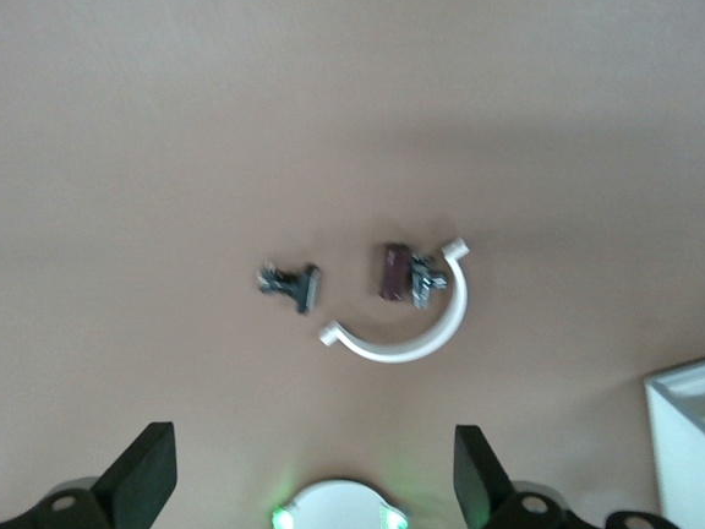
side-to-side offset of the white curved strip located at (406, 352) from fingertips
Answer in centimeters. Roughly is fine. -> 8 centimeters right
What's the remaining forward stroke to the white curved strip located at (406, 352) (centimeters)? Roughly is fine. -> approx. 40 centimeters
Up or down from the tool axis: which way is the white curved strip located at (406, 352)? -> down
